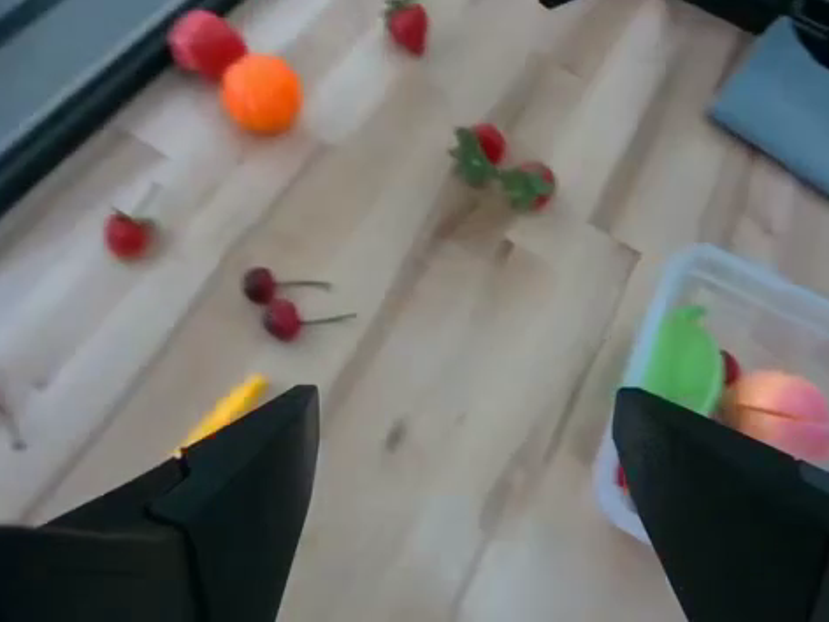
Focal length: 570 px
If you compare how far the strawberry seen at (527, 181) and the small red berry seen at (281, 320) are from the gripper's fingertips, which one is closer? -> The small red berry.
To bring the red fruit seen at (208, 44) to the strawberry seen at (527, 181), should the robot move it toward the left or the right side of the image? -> Right.
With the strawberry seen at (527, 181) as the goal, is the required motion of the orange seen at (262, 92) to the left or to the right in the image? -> Right.
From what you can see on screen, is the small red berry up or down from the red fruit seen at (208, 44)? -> Down.
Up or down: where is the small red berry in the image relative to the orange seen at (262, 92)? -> Down.
